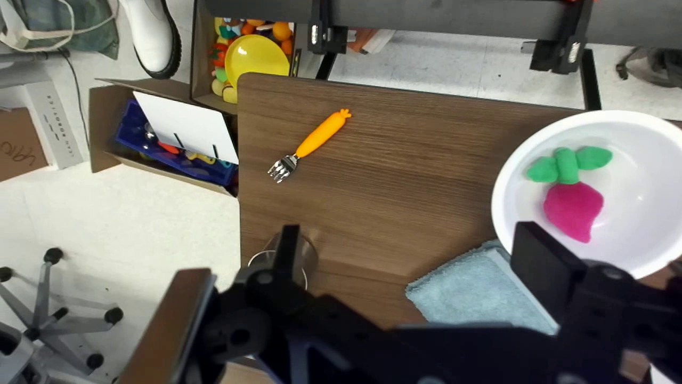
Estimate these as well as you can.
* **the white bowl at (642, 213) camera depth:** 0.436 metres
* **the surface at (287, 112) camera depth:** 0.542 metres
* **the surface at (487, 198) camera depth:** 0.516 metres
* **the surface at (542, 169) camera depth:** 0.460 metres
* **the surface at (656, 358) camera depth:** 0.115 metres
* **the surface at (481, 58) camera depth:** 1.022 metres
